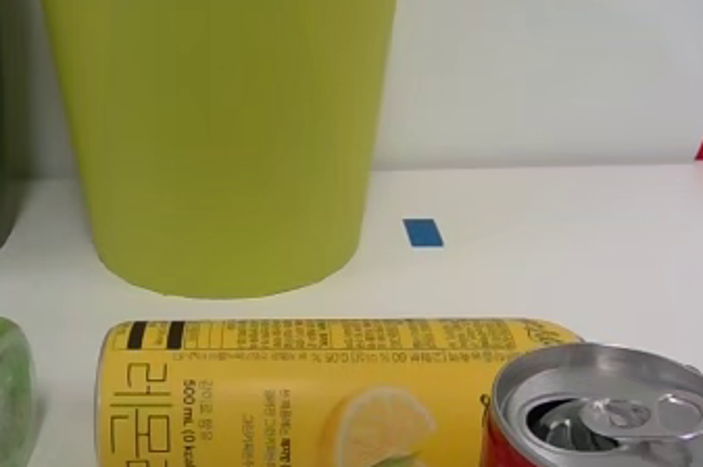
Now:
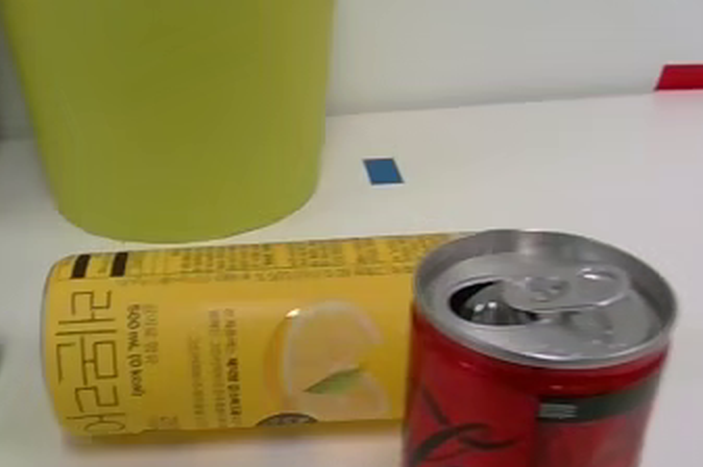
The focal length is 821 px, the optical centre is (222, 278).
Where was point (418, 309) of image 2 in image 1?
[494, 422]
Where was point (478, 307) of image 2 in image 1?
[554, 424]
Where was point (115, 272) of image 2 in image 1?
[171, 344]
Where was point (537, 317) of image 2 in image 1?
[616, 444]
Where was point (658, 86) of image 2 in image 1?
[698, 156]
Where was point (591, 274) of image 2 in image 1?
[673, 399]
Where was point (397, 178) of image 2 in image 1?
[437, 240]
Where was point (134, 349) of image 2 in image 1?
[188, 424]
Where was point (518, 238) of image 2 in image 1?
[596, 352]
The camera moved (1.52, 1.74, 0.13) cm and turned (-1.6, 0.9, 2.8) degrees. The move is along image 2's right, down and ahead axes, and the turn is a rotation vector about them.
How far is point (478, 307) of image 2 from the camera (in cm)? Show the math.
In image 1: (554, 424)
Lens distortion: small
Corrected for the turn = (554, 424) rotated by (1.6, -0.9, -2.8) degrees = (544, 384)
Parallax in y = 384 - 307 = 77 px
Pixels from centre = 384 - 278 = 106 px
Depth = (focal length × move down - pixels from centre × move ahead) / parallax = (821 × 1.74 - 106 × 0.13) / 77 = (1428.54 - 13.78) / 77 = 1414.76 / 77 = 18.4 cm
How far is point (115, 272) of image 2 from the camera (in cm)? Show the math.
In image 1: (171, 344)
Lens distortion: small
Corrected for the turn = (171, 344) rotated by (1.6, -0.9, -2.8) degrees = (161, 324)
Parallax in y = 324 - 272 = 52 px
Pixels from centre = 324 - 278 = 46 px
Depth = (focal length × move down - pixels from centre × move ahead) / parallax = (821 × 1.74 - 46 × 0.13) / 52 = (1428.54 - 5.98) / 52 = 1422.56 / 52 = 27.4 cm
